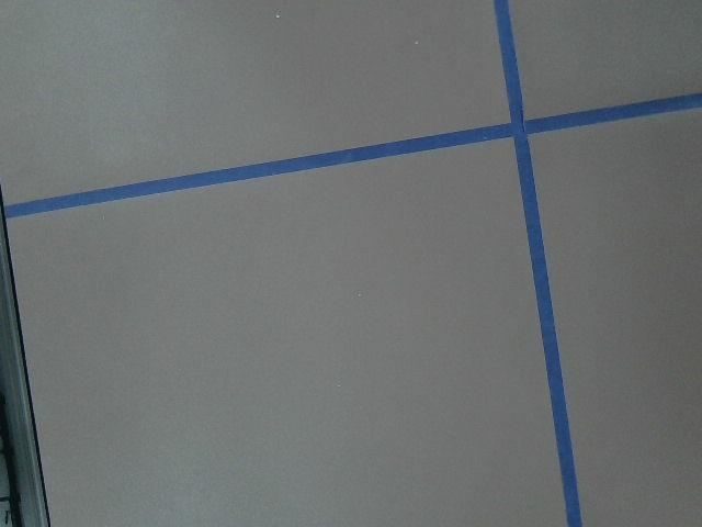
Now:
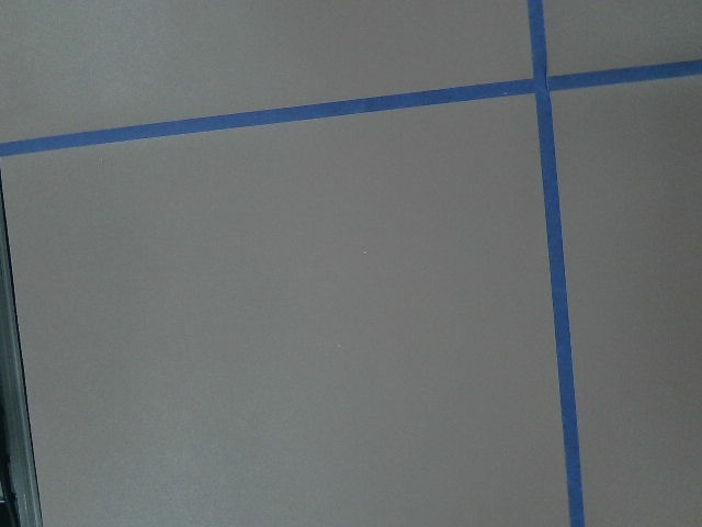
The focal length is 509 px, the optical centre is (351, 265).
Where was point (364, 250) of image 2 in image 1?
[358, 293]
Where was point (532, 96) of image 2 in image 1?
[510, 139]
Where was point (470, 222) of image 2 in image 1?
[458, 261]
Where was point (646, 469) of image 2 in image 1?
[643, 494]
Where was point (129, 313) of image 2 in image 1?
[135, 363]
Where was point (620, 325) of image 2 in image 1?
[608, 355]
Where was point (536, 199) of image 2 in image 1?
[521, 237]
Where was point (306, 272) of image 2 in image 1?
[303, 317]
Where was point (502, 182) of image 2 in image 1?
[487, 222]
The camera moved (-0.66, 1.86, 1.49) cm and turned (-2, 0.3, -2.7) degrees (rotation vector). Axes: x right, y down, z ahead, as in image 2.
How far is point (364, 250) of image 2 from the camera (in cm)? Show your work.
Match in image 1: (358, 293)
Lens distortion: small
Corrected for the turn = (358, 293) rotated by (2, -0.3, 2.7) degrees = (354, 275)
Parallax in y = 275 - 250 = 25 px
Pixels from centre = 275 - 265 = 10 px
Depth = (focal length * move down - pixels from centre * move ahead) / parallax = (509 * 1.86 - 10 * 1.49) / 25 = (946.74 - 14.9) / 25 = 931.84 / 25 = 37.3 cm
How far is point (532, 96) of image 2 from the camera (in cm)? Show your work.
Match in image 1: (510, 139)
Lens distortion: small
Corrected for the turn = (510, 139) rotated by (2, -0.3, 2.7) degrees = (515, 128)
Parallax in y = 128 - 96 = 32 px
Pixels from centre = 128 - 265 = -137 px
Depth = (focal length * move down - pixels from centre * move ahead) / parallax = (509 * 1.86 - (-137) * 1.49) / 32 = (946.74 - (-204.13)) / 32 = 1150.87 / 32 = 36.0 cm
